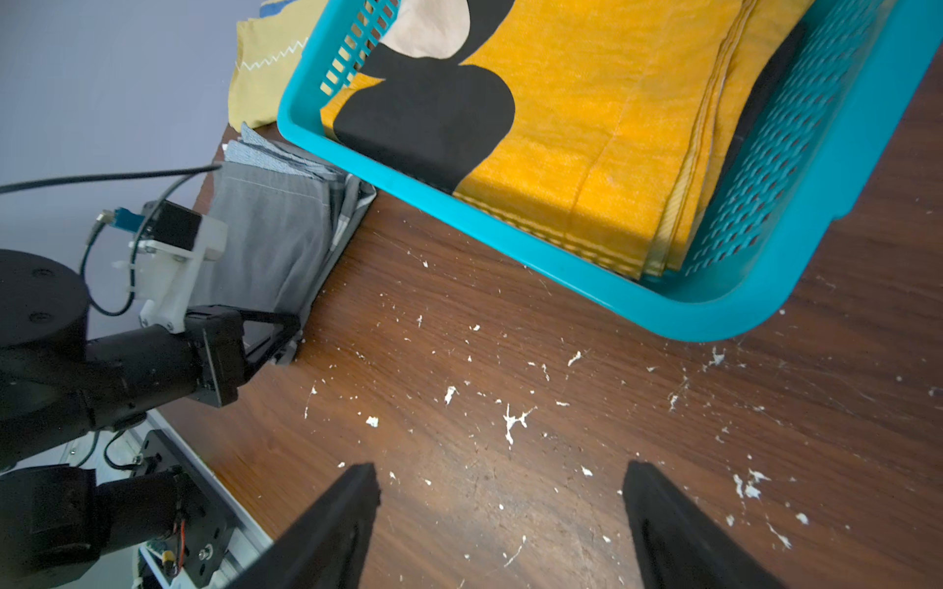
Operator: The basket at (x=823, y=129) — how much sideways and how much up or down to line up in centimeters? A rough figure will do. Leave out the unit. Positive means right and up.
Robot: [13, 8]
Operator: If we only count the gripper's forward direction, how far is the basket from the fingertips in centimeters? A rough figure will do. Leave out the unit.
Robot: 8
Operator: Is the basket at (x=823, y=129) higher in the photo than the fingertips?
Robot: yes
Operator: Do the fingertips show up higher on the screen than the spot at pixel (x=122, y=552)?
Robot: yes
